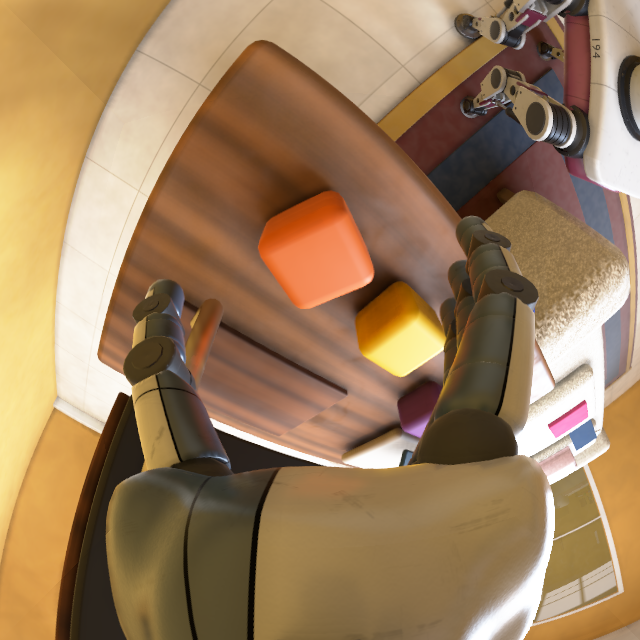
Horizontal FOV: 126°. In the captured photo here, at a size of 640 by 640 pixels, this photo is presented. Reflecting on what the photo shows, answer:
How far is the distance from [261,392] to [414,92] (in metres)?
0.92

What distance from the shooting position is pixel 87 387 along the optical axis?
5.528 feet

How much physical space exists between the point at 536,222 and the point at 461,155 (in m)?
0.37

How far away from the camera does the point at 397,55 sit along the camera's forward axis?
0.60 metres

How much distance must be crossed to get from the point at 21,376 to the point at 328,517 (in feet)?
6.36

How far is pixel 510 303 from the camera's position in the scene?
62mm

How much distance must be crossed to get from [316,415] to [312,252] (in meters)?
0.27

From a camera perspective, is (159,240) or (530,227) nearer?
(159,240)

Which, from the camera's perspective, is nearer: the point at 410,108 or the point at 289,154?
the point at 289,154

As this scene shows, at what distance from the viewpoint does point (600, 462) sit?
6.837ft

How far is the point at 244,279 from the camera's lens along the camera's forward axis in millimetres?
233

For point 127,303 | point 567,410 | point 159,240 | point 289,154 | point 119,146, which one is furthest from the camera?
point 567,410

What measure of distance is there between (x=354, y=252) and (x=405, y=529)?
0.15 metres

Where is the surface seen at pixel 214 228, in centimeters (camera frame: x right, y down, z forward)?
(-8.0, -6.9, 20.2)

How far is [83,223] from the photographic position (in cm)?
90.8

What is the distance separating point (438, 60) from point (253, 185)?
936 millimetres

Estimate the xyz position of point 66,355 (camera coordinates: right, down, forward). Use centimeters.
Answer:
(-174.7, 24.5, 145.3)

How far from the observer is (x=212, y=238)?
0.21 m

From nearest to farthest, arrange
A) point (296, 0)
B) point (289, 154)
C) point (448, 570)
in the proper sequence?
1. point (448, 570)
2. point (289, 154)
3. point (296, 0)

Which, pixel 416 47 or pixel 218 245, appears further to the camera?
pixel 416 47

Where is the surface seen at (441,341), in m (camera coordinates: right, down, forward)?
(0.097, 0.017, 0.217)

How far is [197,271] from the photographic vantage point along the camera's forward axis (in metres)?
0.23

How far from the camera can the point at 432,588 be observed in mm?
20
